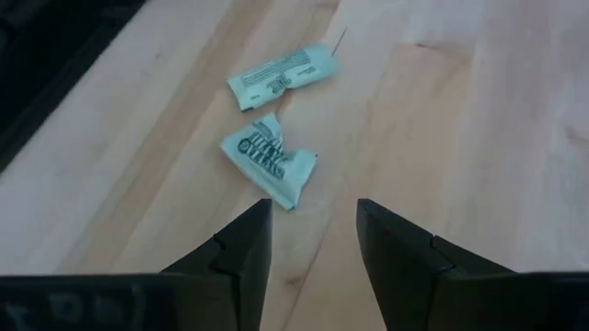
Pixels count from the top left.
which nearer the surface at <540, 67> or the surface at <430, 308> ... The surface at <430, 308>
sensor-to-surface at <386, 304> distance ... 8 cm
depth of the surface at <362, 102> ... 17 cm
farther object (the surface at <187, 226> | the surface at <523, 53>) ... The surface at <523, 53>
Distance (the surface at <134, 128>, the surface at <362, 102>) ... 13 cm
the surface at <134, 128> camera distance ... 18 cm
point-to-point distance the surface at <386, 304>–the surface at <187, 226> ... 10 cm
